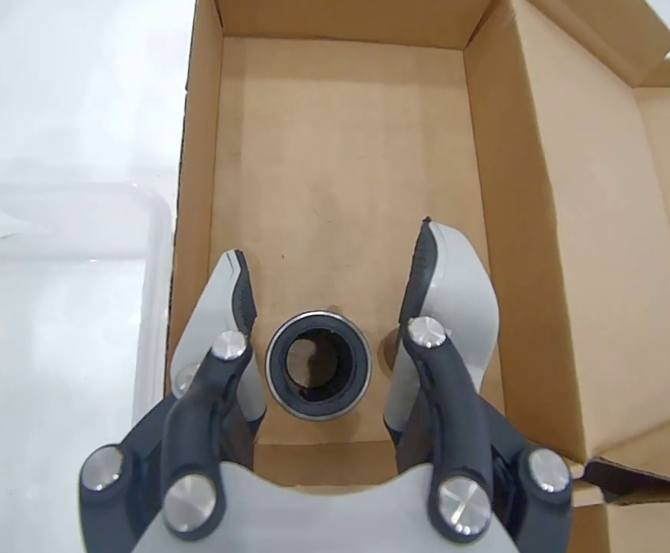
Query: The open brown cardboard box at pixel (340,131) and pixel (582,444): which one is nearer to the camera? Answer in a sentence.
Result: Of pixel (582,444) and the open brown cardboard box at pixel (340,131), the one nearer the lens is pixel (582,444).
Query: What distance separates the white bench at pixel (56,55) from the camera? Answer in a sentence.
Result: The camera sees the white bench at pixel (56,55) at a depth of 26.7 cm.
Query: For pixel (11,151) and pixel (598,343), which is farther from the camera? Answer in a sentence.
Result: Measured from the camera, the farther of pixel (11,151) and pixel (598,343) is pixel (11,151).
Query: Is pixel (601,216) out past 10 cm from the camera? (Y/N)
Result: Y.
